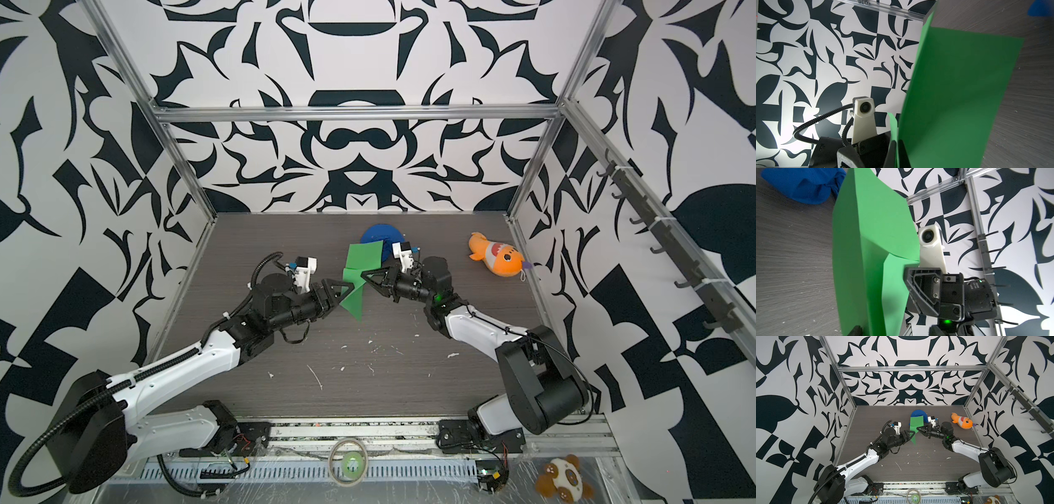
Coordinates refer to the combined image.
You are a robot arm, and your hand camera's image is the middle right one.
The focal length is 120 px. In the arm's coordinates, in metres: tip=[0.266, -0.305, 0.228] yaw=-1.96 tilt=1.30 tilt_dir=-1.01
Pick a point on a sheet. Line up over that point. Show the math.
Sheet: at (868, 239)
Where the gripper would land: (765, 331)
Gap right in the image: about -0.036 m (measured in the arm's xy plane; from this camera angle, the point appears right of the landing spot)
Gap up in the image: about 0.065 m
Image right, in the arm's axes = (cos(yaw), sin(yaw)) = (cos(-1.96), sin(-1.96)) = (-0.379, -0.925)
Image up, in the arm's axes = (-sin(yaw), cos(yaw)) = (0.925, -0.379)
Move = gap right * image right + gap up * image up = -0.036 * (-0.379, -0.925) + 0.065 * (0.925, -0.379) = (0.074, 0.009) m
Target = tip + move = (0.266, -0.305) + (0.074, 0.009) = (0.340, -0.296) m
Distance to move = sqrt(0.074^2 + 0.009^2) = 0.075 m
Lined up already (within 0.02 m)? 0.075 >= 0.02, so no
